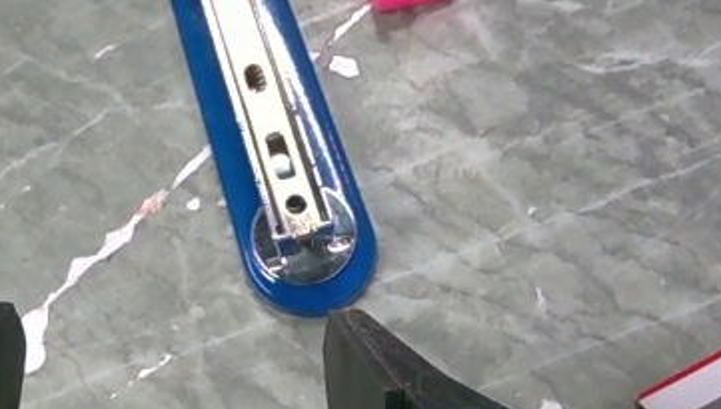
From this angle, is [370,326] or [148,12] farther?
[148,12]

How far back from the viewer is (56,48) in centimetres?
26.3

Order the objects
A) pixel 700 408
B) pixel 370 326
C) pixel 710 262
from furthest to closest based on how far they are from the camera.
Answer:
pixel 710 262, pixel 700 408, pixel 370 326

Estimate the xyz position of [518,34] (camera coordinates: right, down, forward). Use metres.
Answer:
(0.044, -0.049, 0.263)

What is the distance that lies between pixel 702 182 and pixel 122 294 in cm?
16.1

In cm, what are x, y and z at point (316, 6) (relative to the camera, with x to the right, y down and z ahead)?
(-1.4, -6.0, 26.6)

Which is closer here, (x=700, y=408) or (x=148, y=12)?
(x=700, y=408)

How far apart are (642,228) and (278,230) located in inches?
3.85

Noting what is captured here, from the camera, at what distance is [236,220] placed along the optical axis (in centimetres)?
24.2

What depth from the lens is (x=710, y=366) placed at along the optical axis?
0.23 m

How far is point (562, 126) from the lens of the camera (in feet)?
0.83

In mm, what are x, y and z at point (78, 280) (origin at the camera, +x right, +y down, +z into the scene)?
(-82, 22, 242)

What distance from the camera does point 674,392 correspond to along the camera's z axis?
223 millimetres

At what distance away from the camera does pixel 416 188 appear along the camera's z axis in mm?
250

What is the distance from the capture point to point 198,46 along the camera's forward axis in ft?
0.85

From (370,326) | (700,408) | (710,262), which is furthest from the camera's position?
(710,262)

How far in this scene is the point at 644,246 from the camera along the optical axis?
0.805ft

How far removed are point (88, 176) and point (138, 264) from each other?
32 mm

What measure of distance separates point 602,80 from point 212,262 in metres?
0.12

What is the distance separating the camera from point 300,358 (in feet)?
0.78

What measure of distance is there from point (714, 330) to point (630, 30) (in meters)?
0.09

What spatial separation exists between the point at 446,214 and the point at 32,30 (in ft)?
0.46

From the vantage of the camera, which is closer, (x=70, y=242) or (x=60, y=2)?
(x=70, y=242)
